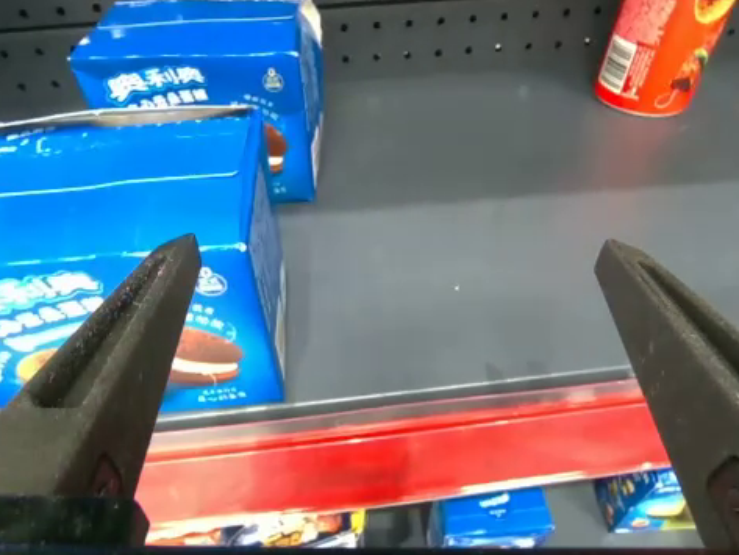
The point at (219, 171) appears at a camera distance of 6.4 inches.
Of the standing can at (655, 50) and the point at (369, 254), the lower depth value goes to the point at (369, 254).
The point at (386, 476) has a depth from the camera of 8.4 inches.
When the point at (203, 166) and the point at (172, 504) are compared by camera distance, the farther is the point at (172, 504).
